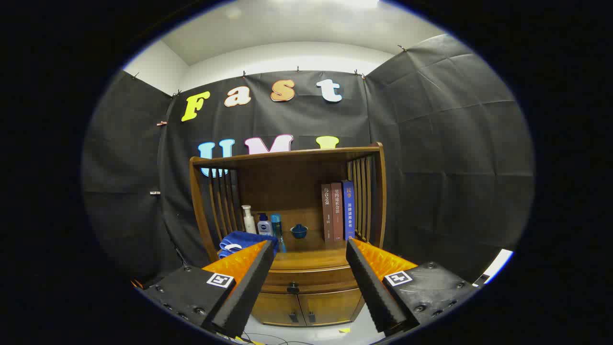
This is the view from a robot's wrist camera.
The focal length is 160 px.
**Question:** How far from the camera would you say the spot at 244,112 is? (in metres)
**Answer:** 1.050 m

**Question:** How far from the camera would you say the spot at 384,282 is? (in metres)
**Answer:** 0.063 m

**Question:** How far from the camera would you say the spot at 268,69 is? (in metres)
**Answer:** 1.104 m

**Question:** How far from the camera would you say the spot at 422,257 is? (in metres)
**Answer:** 0.673 m

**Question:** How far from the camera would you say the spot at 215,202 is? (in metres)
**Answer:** 0.476 m

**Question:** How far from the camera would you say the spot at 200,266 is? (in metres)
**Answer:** 0.954 m

